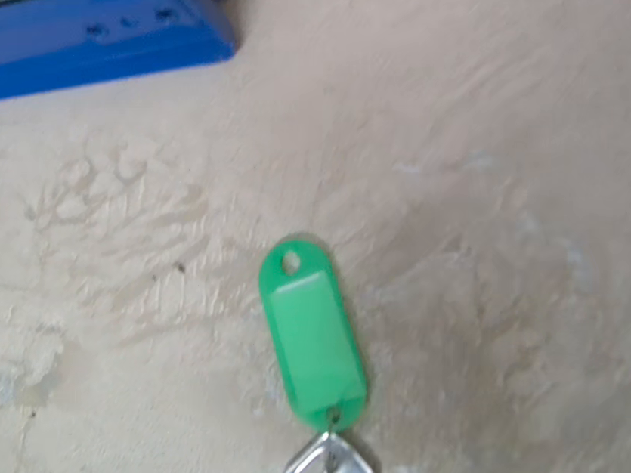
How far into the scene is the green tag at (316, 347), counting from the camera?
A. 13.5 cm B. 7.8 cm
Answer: A. 13.5 cm
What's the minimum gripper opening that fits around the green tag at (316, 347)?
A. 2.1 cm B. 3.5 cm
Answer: A. 2.1 cm
